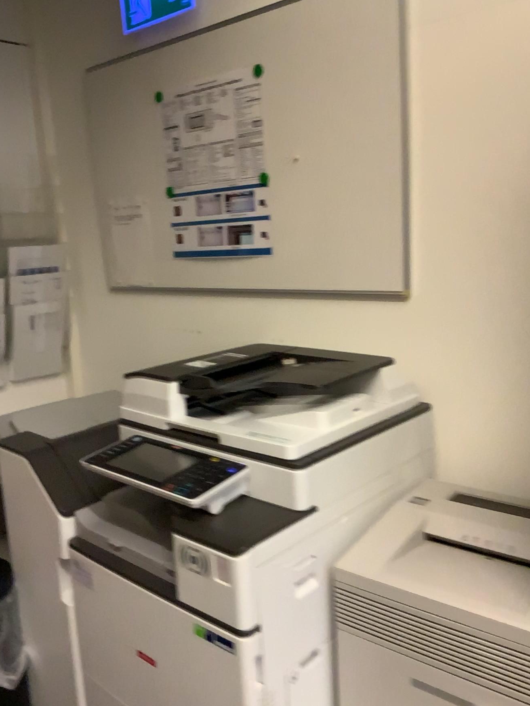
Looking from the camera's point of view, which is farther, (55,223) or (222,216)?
(55,223)

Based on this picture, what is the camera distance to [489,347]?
147 centimetres

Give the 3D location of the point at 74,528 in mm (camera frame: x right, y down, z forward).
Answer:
(-447, 412, 1515)

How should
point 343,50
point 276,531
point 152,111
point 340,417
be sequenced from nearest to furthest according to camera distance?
point 276,531
point 340,417
point 343,50
point 152,111

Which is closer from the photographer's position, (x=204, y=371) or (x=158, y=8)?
(x=204, y=371)

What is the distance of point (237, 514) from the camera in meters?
1.22

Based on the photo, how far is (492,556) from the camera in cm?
127

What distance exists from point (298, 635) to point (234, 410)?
491 millimetres

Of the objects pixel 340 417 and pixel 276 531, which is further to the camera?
pixel 340 417

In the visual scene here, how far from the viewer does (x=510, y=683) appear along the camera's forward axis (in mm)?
1053

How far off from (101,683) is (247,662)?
0.54 meters

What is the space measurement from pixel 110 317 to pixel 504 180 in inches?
58.1

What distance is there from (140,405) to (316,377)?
410mm

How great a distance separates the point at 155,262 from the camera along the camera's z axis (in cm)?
213

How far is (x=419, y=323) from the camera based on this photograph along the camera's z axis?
1.58m

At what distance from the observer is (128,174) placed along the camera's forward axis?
214 cm

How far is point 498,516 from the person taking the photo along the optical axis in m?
1.33

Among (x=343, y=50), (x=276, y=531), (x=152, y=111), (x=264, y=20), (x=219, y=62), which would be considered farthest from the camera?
(x=152, y=111)

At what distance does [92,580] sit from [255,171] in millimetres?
1129

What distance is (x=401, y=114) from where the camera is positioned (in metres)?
1.50

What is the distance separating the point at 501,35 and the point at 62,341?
1.83m

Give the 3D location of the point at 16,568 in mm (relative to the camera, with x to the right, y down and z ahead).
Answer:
(-680, 590, 1771)

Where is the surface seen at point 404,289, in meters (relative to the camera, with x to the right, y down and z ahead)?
(0.34, -0.15, 1.58)
